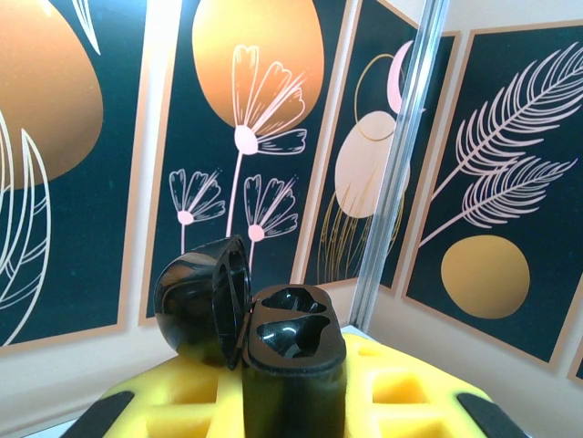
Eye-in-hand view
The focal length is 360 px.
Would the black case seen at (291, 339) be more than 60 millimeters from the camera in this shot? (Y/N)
Y

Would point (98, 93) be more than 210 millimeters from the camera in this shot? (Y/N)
Y

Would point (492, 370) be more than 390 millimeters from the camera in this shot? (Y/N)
Y

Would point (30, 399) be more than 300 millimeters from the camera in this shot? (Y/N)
Y

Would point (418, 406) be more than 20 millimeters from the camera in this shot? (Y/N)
Y

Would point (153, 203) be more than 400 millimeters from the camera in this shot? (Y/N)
Y

